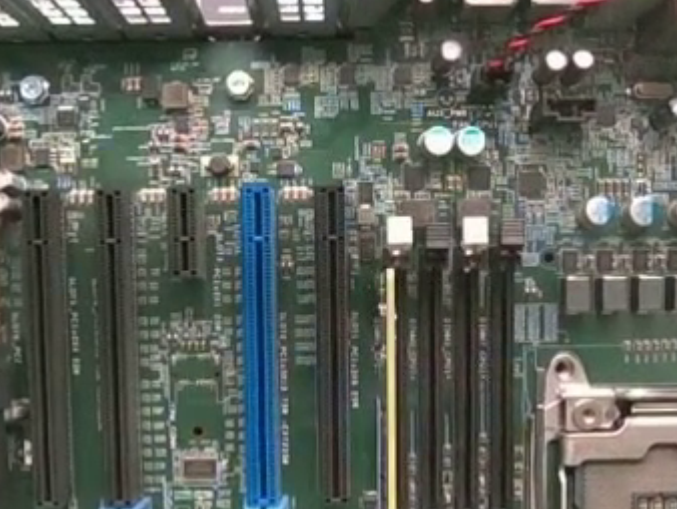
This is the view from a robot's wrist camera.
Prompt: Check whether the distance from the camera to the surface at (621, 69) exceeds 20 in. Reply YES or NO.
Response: NO

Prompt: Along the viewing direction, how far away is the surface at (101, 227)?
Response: 8.8 in

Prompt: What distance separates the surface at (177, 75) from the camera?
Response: 9.2 in

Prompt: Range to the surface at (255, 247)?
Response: 8.8 in

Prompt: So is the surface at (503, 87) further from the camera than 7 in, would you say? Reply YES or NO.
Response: YES

